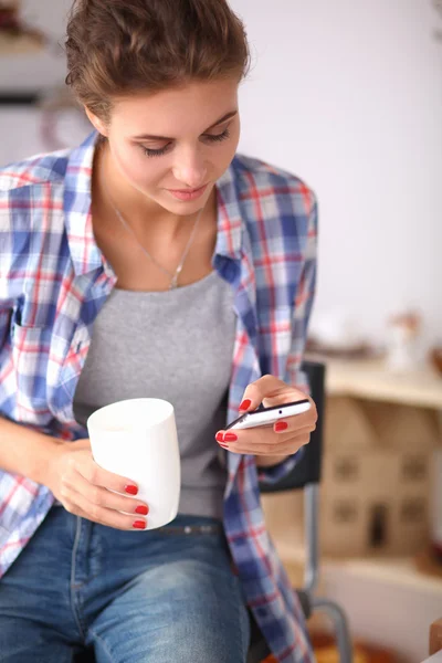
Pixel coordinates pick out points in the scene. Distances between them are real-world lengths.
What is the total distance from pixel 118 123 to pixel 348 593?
175 centimetres

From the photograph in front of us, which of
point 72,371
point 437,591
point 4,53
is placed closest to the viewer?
point 72,371

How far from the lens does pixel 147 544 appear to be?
3.79 ft

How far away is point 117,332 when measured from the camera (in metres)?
1.14

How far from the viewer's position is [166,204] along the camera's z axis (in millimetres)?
1034

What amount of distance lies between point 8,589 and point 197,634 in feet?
0.89

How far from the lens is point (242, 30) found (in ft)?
3.34

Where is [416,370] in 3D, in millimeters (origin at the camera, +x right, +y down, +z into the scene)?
(525, 106, 2229)

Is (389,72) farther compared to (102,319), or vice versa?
(389,72)

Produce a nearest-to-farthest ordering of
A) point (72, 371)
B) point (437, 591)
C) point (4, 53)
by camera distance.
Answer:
point (72, 371), point (437, 591), point (4, 53)

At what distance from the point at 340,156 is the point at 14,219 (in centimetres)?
148

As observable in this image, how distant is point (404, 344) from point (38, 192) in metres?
1.34

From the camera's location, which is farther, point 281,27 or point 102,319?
point 281,27

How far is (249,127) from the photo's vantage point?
2498 mm

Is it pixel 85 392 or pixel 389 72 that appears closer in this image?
pixel 85 392

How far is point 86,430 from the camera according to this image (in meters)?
1.17

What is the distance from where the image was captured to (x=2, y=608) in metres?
1.07

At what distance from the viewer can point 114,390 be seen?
1154 millimetres

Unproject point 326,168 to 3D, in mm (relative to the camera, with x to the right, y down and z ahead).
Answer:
(310, -479, 2432)

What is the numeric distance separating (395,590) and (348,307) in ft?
2.72

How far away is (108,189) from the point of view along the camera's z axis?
1.20 m

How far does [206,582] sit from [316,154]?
161 centimetres

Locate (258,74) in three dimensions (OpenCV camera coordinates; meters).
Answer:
(0.11, -0.75, 2.42)
